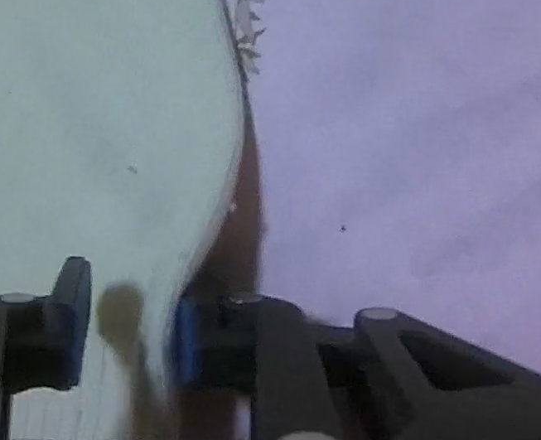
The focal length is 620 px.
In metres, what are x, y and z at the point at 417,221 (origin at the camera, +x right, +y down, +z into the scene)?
(0.025, 0.001, 0.101)

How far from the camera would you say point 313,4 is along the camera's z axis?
123 millimetres

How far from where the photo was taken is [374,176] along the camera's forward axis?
0.344 feet

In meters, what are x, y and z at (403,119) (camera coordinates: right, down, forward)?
(0.023, -0.016, 0.102)

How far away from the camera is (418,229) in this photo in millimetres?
101

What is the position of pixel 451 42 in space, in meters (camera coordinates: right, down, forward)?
(0.032, -0.029, 0.100)

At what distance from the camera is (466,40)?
0.097 metres

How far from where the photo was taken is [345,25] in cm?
11.6

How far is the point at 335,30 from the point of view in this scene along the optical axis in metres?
0.117

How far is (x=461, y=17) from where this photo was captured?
0.098 metres

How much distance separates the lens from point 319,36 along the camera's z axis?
0.119 m

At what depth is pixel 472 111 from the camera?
0.095m
